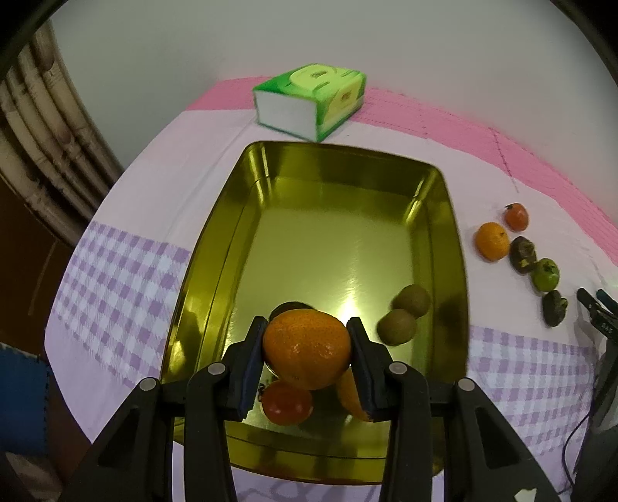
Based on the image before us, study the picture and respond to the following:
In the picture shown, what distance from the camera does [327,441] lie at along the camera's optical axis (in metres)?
0.13

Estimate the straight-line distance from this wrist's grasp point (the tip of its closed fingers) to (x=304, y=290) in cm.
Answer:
5.2

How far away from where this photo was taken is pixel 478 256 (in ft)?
0.63

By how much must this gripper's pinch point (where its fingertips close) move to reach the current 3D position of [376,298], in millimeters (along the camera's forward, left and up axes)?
(46, -53, 7)

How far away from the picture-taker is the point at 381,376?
7.3 cm

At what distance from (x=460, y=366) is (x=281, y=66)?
52.4 cm

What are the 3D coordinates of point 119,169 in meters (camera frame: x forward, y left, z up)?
(0.752, 0.833, 0.414)

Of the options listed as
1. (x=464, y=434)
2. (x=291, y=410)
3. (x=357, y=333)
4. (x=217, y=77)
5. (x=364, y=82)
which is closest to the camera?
(x=464, y=434)

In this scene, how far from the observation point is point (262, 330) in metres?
0.10

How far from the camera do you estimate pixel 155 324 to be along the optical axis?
0.547 ft

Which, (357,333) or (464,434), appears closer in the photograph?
(464,434)

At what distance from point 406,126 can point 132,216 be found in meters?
0.38

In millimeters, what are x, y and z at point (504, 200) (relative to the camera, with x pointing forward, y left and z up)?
(227, -261, 83)

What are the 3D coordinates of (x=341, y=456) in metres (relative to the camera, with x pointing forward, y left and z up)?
(0.125, -0.024, -0.136)

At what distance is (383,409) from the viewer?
0.205 feet

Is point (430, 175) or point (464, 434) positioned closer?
point (464, 434)

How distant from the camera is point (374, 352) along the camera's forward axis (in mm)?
86

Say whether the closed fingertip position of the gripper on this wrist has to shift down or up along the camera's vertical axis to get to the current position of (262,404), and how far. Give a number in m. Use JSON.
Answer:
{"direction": "down", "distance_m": 0.052}

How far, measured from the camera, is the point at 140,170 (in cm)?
25.9

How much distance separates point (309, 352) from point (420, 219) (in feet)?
0.58

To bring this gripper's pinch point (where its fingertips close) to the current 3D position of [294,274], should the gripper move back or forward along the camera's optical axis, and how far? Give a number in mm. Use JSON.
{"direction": "forward", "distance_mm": 56}

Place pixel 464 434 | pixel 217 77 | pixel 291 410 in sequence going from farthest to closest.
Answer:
pixel 217 77 → pixel 291 410 → pixel 464 434

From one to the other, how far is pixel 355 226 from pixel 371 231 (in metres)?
0.01

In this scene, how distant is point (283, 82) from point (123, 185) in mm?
254

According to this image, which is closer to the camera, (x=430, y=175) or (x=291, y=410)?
(x=291, y=410)

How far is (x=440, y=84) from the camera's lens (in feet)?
0.93

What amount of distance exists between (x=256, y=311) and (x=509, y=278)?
0.814ft
